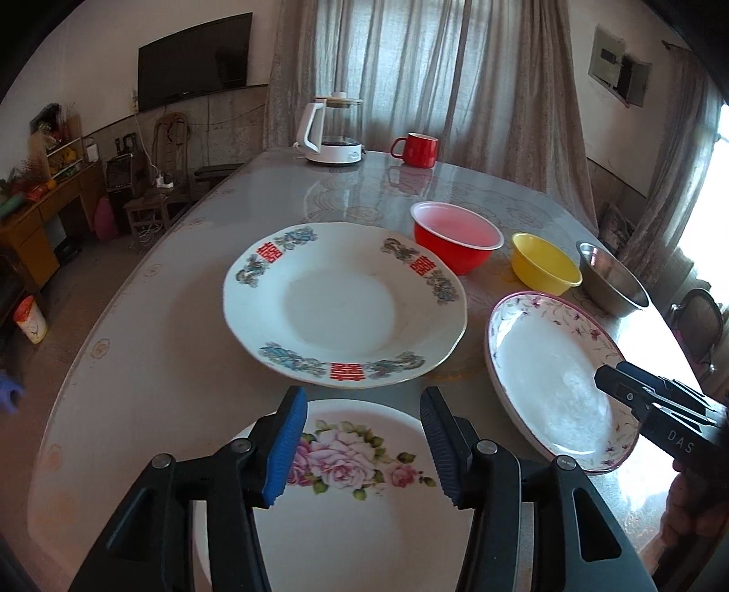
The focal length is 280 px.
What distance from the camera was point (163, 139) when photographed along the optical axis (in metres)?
1.38

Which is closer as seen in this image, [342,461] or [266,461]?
[266,461]

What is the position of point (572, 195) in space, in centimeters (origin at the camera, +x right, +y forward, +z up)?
(149.0, 142.0, 87.0)

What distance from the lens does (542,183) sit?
1.37m

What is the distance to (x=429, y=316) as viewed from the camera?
0.23 metres

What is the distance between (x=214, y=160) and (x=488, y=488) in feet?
7.52

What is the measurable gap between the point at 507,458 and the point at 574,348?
10.11 inches

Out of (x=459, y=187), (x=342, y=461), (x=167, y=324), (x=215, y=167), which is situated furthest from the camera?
(x=215, y=167)

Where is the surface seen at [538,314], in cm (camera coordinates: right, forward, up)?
(19.3, 26.3, 0.3)

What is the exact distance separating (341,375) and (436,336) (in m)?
0.08

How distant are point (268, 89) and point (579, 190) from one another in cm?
223.5

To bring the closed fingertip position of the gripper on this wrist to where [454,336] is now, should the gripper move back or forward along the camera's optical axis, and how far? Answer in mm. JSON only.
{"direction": "forward", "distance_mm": 63}

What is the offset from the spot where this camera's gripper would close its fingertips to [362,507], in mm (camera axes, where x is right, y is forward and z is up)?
(1, 2, -73)

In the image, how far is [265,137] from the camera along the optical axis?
1.49 metres

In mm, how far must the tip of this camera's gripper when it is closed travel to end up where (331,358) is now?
66

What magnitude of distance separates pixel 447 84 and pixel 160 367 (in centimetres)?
195.4

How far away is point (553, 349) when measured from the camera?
0.23 m

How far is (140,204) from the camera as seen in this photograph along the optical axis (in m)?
1.36

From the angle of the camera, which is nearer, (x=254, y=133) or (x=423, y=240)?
(x=423, y=240)

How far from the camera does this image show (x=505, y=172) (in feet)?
4.89

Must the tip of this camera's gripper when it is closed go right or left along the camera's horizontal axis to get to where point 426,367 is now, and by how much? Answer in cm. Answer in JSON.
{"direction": "right", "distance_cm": 4.1}

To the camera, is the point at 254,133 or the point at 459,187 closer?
the point at 459,187

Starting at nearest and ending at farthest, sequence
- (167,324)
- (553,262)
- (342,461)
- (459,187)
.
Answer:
(342,461) < (167,324) < (553,262) < (459,187)

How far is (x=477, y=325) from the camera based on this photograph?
0.26 meters

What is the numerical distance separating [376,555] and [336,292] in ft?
0.69

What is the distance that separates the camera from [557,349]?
0.23 m

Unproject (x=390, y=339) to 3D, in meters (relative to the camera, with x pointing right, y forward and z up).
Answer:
(0.023, 0.220, -0.017)
